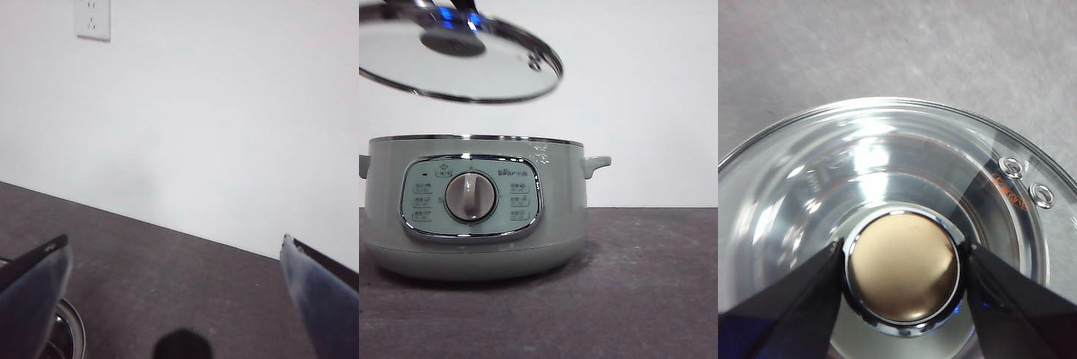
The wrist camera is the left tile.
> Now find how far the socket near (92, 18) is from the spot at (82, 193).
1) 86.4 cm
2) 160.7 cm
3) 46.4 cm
3) 46.4 cm
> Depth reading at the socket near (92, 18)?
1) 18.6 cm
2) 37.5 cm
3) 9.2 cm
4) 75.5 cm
4) 75.5 cm
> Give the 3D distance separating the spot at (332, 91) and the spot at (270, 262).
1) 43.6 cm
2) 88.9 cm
1) 43.6 cm
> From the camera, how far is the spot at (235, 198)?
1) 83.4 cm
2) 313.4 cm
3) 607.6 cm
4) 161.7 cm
1) 83.4 cm
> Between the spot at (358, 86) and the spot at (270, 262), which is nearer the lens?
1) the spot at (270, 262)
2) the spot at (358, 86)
2) the spot at (358, 86)
